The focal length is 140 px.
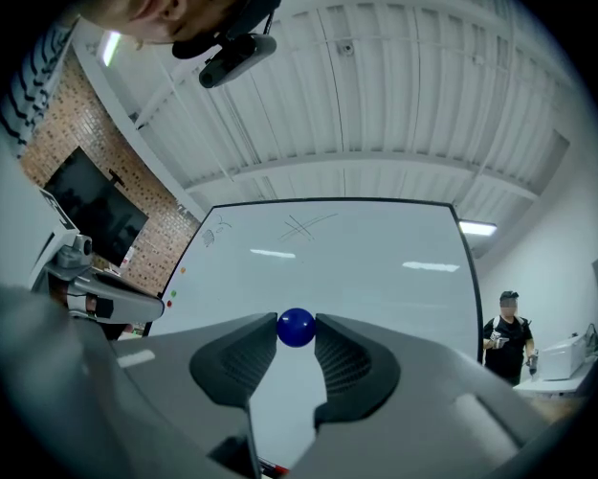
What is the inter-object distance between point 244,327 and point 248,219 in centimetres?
61.3

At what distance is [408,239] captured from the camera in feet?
1.279

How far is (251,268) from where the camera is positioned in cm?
47.8

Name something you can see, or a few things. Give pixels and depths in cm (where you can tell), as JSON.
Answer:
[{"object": "round blue magnet", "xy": [297, 329], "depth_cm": 9.5}, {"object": "person", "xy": [508, 336]}]

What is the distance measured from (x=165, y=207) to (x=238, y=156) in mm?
1473

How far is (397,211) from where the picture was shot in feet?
1.503

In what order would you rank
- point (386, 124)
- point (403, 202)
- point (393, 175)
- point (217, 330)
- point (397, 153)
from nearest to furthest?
point (217, 330) < point (403, 202) < point (386, 124) < point (397, 153) < point (393, 175)

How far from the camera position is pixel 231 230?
24.54 inches

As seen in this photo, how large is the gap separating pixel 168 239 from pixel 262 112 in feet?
7.687

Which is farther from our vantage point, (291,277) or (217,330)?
(291,277)

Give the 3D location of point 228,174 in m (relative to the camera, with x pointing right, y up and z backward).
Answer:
(-0.985, 0.902, -1.800)

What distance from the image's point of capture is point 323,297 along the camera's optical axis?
366 millimetres

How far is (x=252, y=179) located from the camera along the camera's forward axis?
1.996 m

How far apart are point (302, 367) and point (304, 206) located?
0.538 meters

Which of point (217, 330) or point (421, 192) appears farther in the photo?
point (421, 192)

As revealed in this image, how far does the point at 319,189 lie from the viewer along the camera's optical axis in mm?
2001

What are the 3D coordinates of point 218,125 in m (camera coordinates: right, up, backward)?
(-0.984, 1.408, -1.364)

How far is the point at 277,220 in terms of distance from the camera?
1.895 ft
